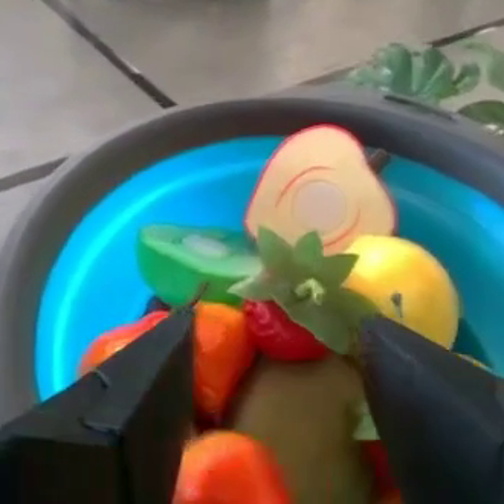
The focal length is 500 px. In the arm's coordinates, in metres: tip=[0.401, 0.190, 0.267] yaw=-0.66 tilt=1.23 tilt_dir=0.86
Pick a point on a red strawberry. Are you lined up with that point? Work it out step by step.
Red strawberry: pixel (274, 327)
Going straight down, the gripper lands at: (247, 438)
Error right in the image: about 0.005 m
Error up in the image: about 0.026 m
Image right, in the arm's axes = (cos(yaw), sin(yaw)) = (cos(-0.66), sin(-0.66)) = (0.790, -0.613)
Image up, in the arm's axes = (-sin(yaw), cos(yaw)) = (0.613, 0.790)
Move = error right * image right + error up * image up = 0.005 * (0.790, -0.613) + 0.026 * (0.613, 0.790) = (0.020, 0.017) m
Target = tip + move = (0.401, 0.190) + (0.020, 0.017) = (0.421, 0.207) m
Length of the move = sqrt(0.020^2 + 0.017^2) = 0.026 m
Lined up (within 0.02 m)? 0.026 >= 0.02, so no
